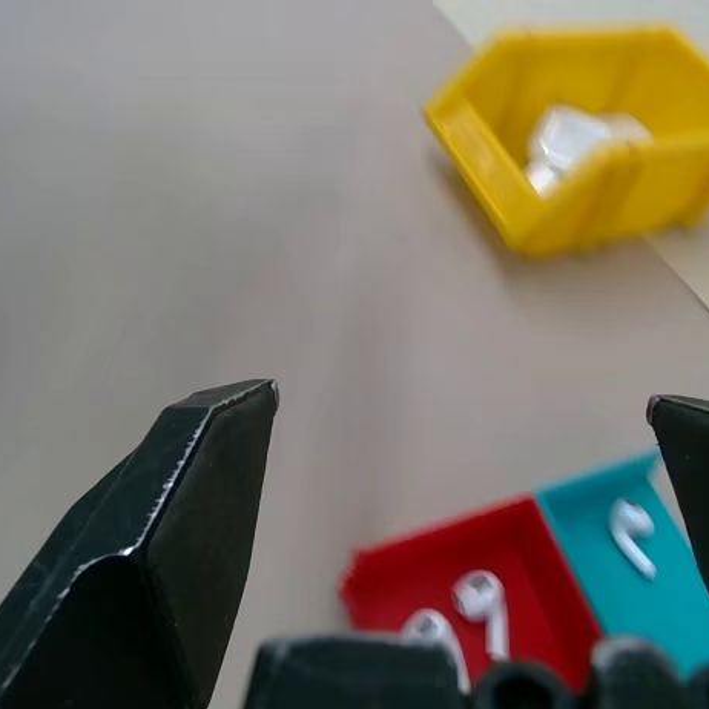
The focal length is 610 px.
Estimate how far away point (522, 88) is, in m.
0.361
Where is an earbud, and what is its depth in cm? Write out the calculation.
Position in the image: (479, 591)
Opposite edges: (467, 618), (506, 612)
Size in the image = √((506 - 467)² + (618 - 612)²) = 39 px
Actual size ≈ 1.5 cm
Depth = focal length · actual size / size in the image = 610 · 1.5 / 39 = 23.5 cm
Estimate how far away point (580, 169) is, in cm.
29.0
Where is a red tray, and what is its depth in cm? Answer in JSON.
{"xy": [399, 576], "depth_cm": 21.9}
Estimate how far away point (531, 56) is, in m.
0.347
